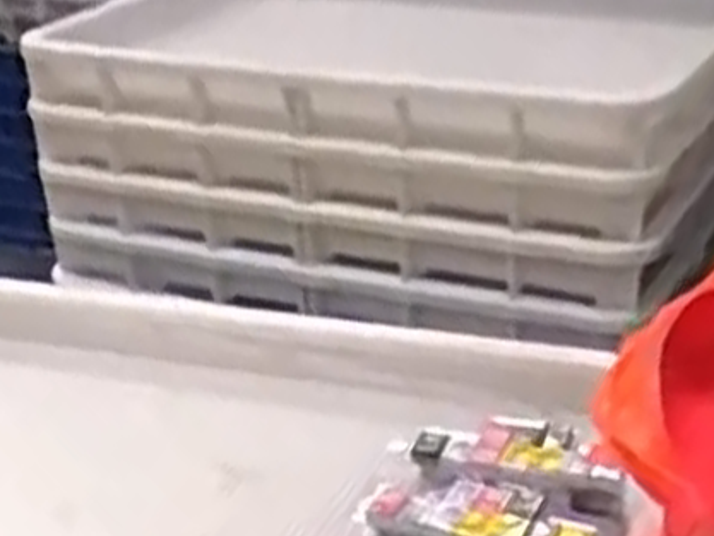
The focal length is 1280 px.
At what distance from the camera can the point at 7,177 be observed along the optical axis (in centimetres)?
219.6

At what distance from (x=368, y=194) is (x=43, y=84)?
326 mm

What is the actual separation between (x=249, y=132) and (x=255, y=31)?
278 mm

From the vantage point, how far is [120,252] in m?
1.22

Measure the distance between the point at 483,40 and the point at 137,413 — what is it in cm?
48.5

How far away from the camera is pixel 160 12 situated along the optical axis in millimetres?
1390

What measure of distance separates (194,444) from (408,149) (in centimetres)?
32.7

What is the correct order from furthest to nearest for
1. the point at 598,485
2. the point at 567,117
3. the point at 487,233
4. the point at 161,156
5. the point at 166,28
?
1. the point at 166,28
2. the point at 161,156
3. the point at 487,233
4. the point at 567,117
5. the point at 598,485

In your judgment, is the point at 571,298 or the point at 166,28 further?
the point at 166,28

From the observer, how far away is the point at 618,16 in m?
1.03

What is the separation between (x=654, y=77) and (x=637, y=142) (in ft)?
0.43

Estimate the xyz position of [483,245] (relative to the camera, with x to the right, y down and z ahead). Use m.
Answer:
(0.101, -0.018, 1.023)

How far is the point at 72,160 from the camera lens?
1183 millimetres

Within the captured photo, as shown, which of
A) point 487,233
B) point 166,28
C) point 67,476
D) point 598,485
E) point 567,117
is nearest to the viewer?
point 598,485

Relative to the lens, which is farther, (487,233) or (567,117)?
(487,233)

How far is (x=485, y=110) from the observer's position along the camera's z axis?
38.03 inches

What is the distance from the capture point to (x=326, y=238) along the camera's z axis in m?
1.10

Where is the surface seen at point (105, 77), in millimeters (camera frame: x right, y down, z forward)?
(-218, -164, 1121)

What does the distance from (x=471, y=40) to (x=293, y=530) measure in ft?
1.94

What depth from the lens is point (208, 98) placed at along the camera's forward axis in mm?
1083

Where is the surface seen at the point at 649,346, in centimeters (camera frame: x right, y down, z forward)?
(13.3, 3.6, 58.2)

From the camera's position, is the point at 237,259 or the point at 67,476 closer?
the point at 67,476

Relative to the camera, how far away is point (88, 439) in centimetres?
85.5
